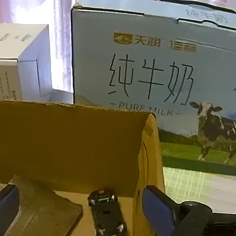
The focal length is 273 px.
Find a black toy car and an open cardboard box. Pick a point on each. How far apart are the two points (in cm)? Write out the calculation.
Black toy car: at (107, 217), depth ≈ 27.2 cm
Open cardboard box: at (8, 124), depth ≈ 26.1 cm
Difference across the image ≈ 13.8 cm
Depth difference = 27.2 − 26.1 = 1.1 cm
Distance = √(difference across the image² + depth difference²) = √(13.8² + 1.1²) = 13.8 cm
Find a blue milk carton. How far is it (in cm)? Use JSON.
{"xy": [186, 88], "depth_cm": 27.0}
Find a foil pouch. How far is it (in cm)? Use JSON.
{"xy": [42, 211], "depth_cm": 26.2}
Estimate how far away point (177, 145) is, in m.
0.321
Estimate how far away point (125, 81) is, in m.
0.285
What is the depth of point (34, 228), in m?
0.245
